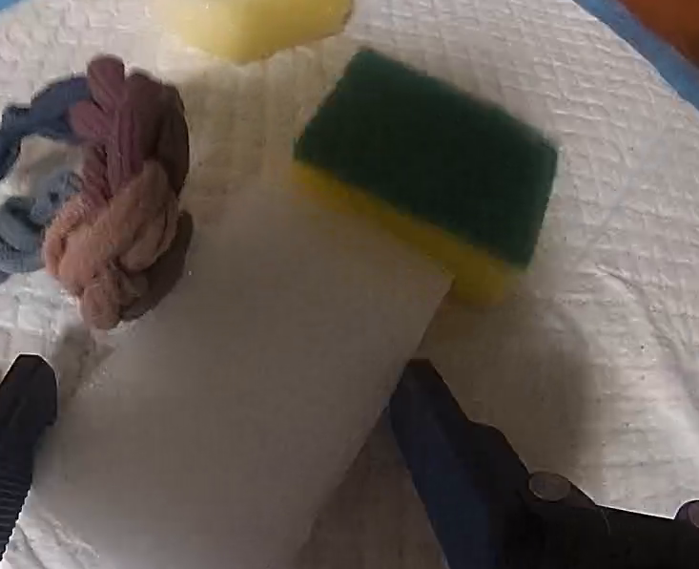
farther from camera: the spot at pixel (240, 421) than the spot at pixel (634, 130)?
nope

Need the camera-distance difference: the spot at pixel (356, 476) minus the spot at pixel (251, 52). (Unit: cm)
-4.7

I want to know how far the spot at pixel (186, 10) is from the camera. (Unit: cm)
15.9

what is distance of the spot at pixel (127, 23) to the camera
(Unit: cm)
17.1

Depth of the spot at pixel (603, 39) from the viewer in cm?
21.7

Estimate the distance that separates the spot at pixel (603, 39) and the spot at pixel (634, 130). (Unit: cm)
5.1

